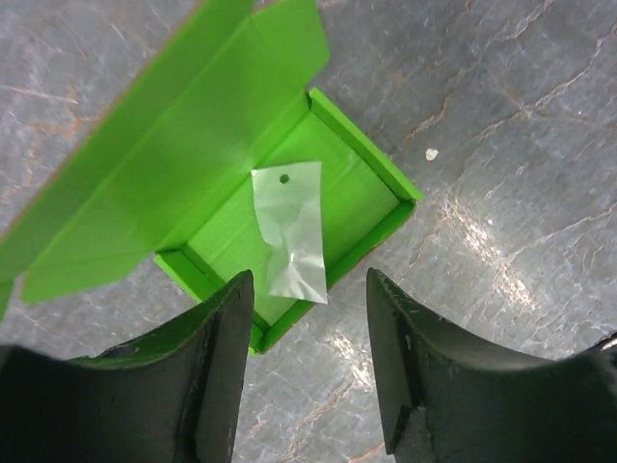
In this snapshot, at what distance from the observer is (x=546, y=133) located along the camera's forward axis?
0.208 m

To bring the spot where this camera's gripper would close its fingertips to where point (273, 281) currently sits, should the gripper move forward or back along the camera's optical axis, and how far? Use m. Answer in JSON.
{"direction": "forward", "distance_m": 0.075}

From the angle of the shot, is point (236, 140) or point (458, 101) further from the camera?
point (458, 101)

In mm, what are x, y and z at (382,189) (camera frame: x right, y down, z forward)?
(39, -25, 219)

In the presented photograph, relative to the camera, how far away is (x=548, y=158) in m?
0.210

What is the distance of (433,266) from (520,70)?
0.118 meters

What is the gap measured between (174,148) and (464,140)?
0.156 metres

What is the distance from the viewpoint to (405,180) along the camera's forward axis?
0.193 metres

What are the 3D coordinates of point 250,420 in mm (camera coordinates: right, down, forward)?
(-42, 123, 247)

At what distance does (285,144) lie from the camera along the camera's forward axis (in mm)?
219

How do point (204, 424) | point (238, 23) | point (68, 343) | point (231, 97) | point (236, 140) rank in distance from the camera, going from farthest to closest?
point (68, 343), point (236, 140), point (231, 97), point (238, 23), point (204, 424)

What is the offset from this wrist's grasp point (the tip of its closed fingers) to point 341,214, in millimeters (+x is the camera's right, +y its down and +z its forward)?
(18, -30, 73)

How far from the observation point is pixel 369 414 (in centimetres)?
24.0

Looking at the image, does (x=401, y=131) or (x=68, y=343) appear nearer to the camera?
(x=401, y=131)

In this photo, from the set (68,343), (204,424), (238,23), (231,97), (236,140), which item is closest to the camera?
(204,424)

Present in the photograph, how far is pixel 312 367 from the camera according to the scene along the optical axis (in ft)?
0.782

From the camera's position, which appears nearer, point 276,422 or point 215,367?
point 215,367

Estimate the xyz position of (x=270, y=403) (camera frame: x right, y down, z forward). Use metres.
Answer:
(-0.029, 0.111, 0.244)

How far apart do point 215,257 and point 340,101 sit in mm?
119

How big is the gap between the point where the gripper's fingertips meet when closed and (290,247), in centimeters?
5.9

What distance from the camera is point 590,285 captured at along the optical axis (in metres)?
0.218

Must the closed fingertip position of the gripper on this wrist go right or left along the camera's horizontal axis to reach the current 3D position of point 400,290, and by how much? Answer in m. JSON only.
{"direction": "right", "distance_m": 0.031}

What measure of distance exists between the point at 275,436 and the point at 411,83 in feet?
0.770

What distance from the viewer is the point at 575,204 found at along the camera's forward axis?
21.2 centimetres

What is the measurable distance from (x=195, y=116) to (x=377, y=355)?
10.4 centimetres

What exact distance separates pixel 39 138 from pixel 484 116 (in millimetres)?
267

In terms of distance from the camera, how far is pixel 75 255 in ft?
0.480
